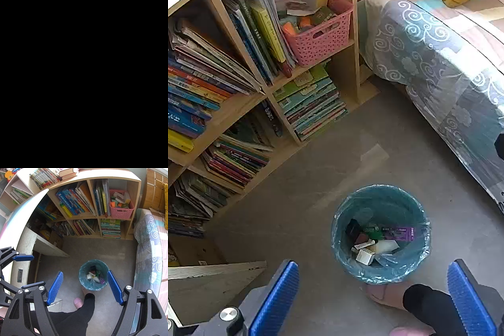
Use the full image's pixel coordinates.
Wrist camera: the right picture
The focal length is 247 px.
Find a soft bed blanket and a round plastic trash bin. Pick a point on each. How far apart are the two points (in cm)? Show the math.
Soft bed blanket: pixel (452, 88), depth ≈ 57.9 cm
Round plastic trash bin: pixel (414, 253), depth ≈ 63.5 cm
Offset across the image ≈ 45.0 cm
Depth offset = 63.5 - 57.9 = 5.6 cm
Distance = √(offset across the image² + depth offset²) = √(45.0² + 5.6²) = 45.3 cm
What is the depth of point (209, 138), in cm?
51.8
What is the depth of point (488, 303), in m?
0.079
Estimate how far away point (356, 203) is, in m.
0.655
